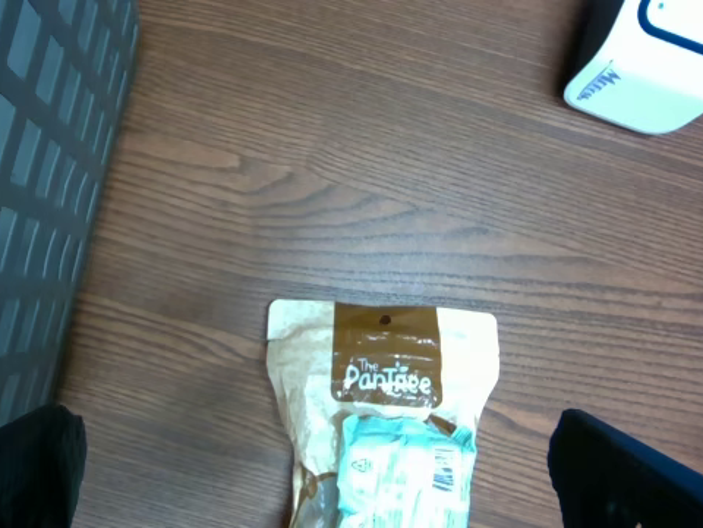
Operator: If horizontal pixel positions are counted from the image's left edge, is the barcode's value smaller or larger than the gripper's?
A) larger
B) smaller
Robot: A)
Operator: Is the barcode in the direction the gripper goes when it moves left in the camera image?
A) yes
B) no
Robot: B)
